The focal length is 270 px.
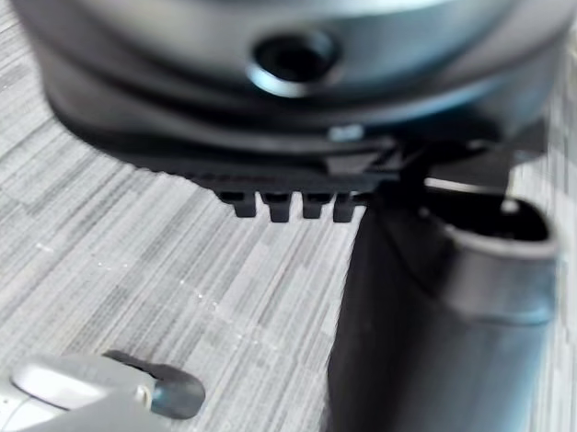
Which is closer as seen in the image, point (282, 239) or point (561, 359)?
point (282, 239)

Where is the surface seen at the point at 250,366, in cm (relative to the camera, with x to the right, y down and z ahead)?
(-7.3, 29.2, 51.4)

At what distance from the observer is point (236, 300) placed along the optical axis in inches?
21.43

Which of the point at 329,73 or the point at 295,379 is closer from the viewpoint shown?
the point at 329,73

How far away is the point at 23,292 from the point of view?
45.4 cm

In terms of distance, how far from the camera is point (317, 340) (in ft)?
1.849

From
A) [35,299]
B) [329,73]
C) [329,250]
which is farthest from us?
[329,250]

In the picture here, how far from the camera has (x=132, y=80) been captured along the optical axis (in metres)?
0.042

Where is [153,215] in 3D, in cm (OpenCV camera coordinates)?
(-26.8, 0.1, 55.3)

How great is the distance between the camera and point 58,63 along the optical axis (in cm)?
4.3

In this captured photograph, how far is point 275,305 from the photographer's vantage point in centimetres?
56.3

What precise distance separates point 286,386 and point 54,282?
17.87 inches

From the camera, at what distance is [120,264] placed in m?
0.509

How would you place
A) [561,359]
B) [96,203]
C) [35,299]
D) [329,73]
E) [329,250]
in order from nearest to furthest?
[329,73]
[35,299]
[96,203]
[329,250]
[561,359]

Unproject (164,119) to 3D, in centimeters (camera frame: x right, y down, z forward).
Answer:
(-1.9, -1.5, 4.5)

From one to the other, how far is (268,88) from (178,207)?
574mm

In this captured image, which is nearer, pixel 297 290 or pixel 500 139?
pixel 500 139

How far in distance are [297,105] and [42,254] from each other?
0.614 m

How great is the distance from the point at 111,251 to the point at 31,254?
118mm

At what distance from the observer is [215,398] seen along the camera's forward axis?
0.483 m

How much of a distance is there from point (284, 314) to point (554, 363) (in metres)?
0.821

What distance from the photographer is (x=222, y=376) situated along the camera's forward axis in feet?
1.627

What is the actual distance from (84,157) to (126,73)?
638mm
